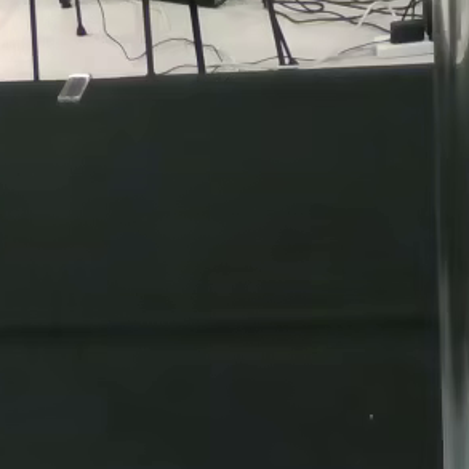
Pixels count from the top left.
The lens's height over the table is 35.0 centimeters.
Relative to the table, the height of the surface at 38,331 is 0.0 centimeters.
